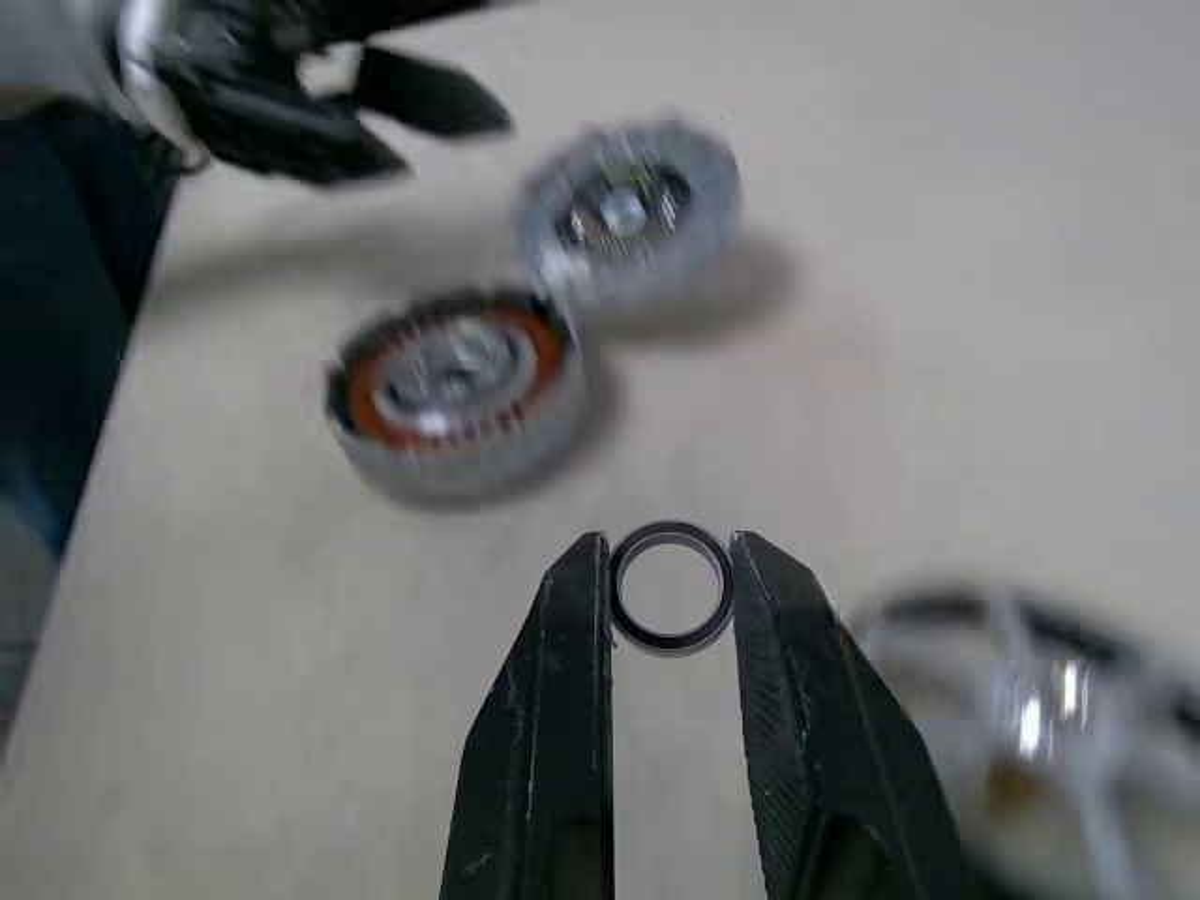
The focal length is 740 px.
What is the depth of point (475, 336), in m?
0.25
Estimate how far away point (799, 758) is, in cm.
6.6
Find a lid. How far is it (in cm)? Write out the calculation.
Position in the image: (627, 214)
Edge pixels: (538, 284), (721, 140)
Size in the image = √((721 - 538)² + (284 - 140)²) = 233 px
Physical size ≈ 8.9 cm
Distance from the camera = focal length × physical size / size in the image = 740 × 8.9 / 233 = 28.3 cm
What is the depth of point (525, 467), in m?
0.23
